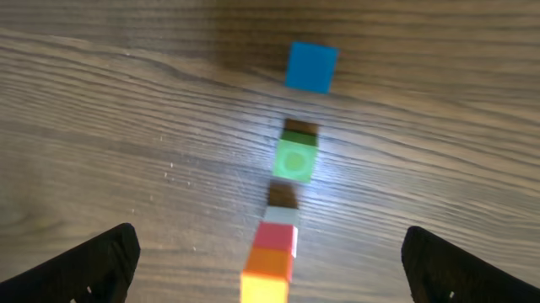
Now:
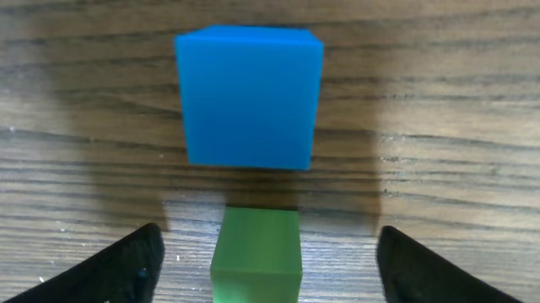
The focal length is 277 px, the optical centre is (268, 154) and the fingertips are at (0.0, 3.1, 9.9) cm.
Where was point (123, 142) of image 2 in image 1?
[246, 89]
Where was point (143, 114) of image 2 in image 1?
[259, 77]
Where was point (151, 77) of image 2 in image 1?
[266, 61]
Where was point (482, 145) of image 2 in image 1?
[406, 111]
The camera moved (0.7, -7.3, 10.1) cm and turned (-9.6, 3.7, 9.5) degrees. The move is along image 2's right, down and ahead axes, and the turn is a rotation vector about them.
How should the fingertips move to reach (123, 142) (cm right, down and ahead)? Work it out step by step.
Same point in image 1: (246, 89)
Lens distortion: small
Without the rotation = (246, 89) rotated by (9.6, -3.7, -9.5) degrees = (211, 43)
Parallax in y = 43 - 142 = -99 px
Pixels from centre = 43 - 154 = -111 px
Depth = (focal length * move down - pixels from centre * move ahead) / parallax = (277 * (-7.3) - (-111) * 10.1) / (-99) = (-2022.1 - (-1121.1)) / (-99) = -901 / (-99) = 9.1 cm
Right of the camera = (x - centre x) * depth / focal length = (123 - 268) * 9.1 / 277 = -4.8 cm
Down from the camera = (y - centre y) * depth / focal length = (142 - 154) * 9.1 / 277 = -0.4 cm
Offset = (right, down, depth) - fingertips = (-4.8, -0.4, 9.1) - (0.0, 3.1, 9.9) = (-4.8, -3.5, -0.8) cm
If I closed now, would that point be between the fingertips? no
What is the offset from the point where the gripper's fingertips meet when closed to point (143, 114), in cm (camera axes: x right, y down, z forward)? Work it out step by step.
Same point in image 1: (259, 77)
Lens distortion: small
Without the rotation = (259, 77) rotated by (9.6, -3.7, -9.5) degrees = (222, 28)
Parallax in y = 28 - 114 = -86 px
Pixels from centre = 28 - 154 = -126 px
Depth = (focal length * move down - pixels from centre * move ahead) / parallax = (277 * (-7.3) - (-126) * 10.1) / (-86) = (-2022.1 - (-1272.6)) / (-86) = -749.5 / (-86) = 8.7 cm
Right of the camera = (x - centre x) * depth / focal length = (143 - 268) * 8.7 / 277 = -3.9 cm
Down from the camera = (y - centre y) * depth / focal length = (114 - 154) * 8.7 / 277 = -1.3 cm
Offset = (right, down, depth) - fingertips = (-3.9, -1.3, 8.7) - (0.0, 3.1, 9.9) = (-3.9, -4.4, -1.2) cm
If I closed now, would that point be between the fingertips? no
